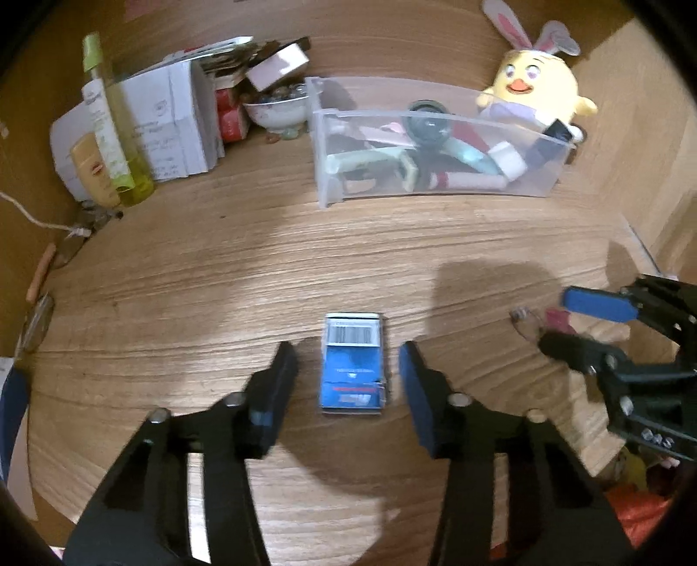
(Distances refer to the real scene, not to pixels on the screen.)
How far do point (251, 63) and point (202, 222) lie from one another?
0.724ft

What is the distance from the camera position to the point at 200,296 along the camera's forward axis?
0.151 metres

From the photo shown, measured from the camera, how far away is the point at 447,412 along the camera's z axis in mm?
71

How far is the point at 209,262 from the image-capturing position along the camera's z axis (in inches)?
6.61

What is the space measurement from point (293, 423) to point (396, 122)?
186mm

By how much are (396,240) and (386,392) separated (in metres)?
0.103

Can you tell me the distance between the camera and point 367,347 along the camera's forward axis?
0.405 ft

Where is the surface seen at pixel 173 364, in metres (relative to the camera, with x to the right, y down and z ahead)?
(-0.098, 0.047, 0.121)

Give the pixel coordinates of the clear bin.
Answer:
(331, 192)

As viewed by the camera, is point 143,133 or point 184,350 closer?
point 184,350

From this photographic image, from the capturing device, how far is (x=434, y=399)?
7.7cm

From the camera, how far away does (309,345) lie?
13.2 centimetres

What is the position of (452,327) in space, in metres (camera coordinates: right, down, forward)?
(0.058, 0.025, 0.138)

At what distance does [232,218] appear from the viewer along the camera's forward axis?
19.8cm

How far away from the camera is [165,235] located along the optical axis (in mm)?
188

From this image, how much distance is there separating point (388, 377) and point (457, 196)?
0.575 ft

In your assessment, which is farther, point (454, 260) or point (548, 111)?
point (548, 111)
